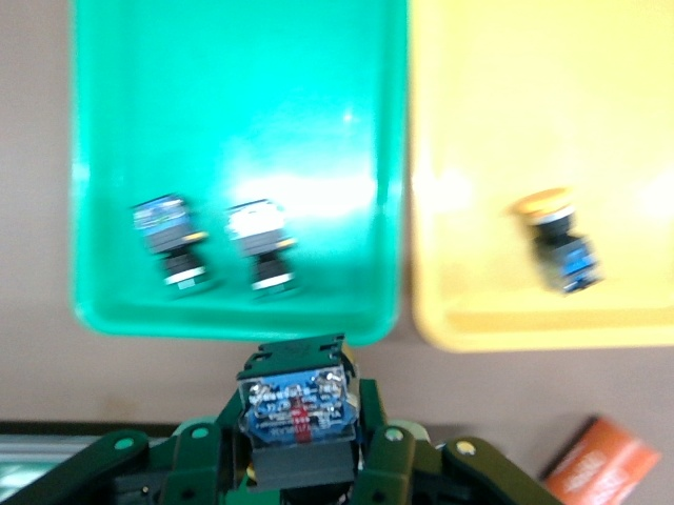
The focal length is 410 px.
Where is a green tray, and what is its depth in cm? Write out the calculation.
Position in the image: (223, 104)
Opposite edges: (72, 168), (401, 172)
Size in pixels = √((401 − 72)² + (172 − 168)²) = 329 px
Physical size ≈ 25.3 cm
Depth = focal length × physical size / size in pixels = 410 × 25.3 / 329 = 31.5 cm
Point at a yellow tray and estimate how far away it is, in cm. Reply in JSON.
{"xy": [539, 95], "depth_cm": 33.0}
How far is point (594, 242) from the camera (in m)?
0.340
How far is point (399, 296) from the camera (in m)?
0.339
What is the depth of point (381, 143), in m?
0.324
